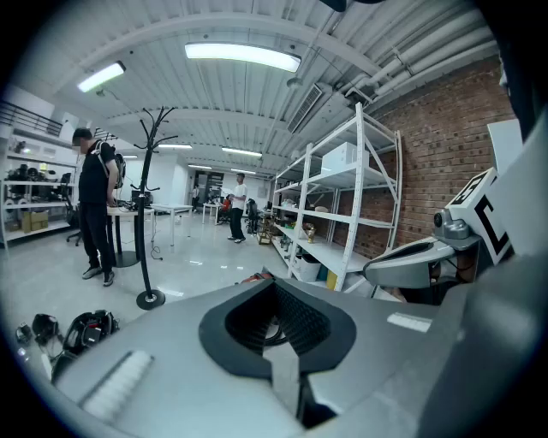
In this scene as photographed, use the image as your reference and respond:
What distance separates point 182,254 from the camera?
1.900m

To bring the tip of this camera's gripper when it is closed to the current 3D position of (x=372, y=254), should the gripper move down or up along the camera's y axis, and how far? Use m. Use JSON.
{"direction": "down", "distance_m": 0.378}

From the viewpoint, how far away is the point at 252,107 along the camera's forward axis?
2.080 metres

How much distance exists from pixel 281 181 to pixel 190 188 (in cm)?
424.0

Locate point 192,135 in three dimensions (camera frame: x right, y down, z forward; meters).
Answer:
(-2.483, -2.494, 3.183)

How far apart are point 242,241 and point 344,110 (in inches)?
132.61

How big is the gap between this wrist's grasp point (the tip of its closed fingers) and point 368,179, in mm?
1409

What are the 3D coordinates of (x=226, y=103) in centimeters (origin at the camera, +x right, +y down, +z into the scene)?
(-92.4, -222.5, 197.4)

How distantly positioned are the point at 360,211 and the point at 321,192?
100.4 cm

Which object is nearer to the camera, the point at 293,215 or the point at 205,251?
the point at 205,251

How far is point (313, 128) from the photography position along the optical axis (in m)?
2.101

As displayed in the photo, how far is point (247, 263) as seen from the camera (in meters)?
2.071

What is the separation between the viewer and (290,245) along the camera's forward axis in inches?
91.84

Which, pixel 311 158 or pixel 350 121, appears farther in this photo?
pixel 311 158

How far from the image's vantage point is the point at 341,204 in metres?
1.829

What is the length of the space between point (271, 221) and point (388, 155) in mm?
2823

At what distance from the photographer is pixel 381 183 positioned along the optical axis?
3.682 feet

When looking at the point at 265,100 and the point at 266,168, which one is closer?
the point at 265,100

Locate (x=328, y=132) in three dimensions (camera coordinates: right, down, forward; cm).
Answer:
(103.8, -161.5, 209.1)

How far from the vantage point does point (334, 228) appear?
189.7 cm

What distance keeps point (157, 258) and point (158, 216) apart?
12.395 ft

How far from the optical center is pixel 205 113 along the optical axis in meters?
2.105

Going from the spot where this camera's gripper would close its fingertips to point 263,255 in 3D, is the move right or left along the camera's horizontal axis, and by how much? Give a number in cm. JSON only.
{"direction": "left", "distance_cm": 21.8}

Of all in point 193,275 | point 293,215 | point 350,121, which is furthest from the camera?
point 293,215

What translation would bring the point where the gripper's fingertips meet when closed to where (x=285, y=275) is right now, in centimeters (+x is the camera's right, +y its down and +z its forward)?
(17.3, 84.5, 175.1)

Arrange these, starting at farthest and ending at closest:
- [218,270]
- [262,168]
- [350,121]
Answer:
[262,168] → [218,270] → [350,121]

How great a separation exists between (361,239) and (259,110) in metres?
2.913
